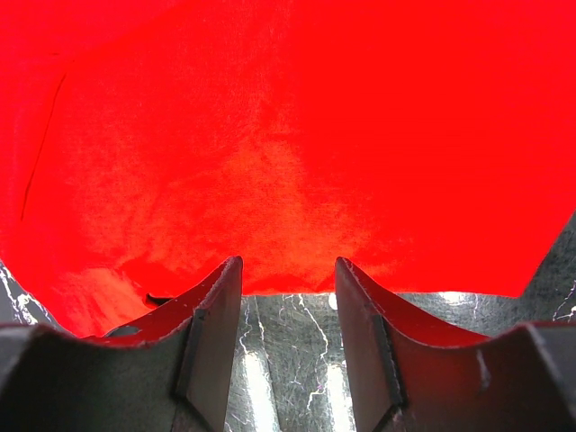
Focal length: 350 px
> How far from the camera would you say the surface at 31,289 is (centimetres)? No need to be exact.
Estimated at 42 centimetres.
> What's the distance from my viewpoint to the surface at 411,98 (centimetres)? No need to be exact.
I'd say 21 centimetres.
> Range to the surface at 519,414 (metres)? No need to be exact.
About 0.04 metres.
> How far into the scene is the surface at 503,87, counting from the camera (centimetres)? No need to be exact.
Approximately 20 centimetres.
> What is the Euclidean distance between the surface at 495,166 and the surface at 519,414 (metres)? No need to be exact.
Roughly 0.20 metres in a straight line.
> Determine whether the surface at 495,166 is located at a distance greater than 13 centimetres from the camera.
Yes.
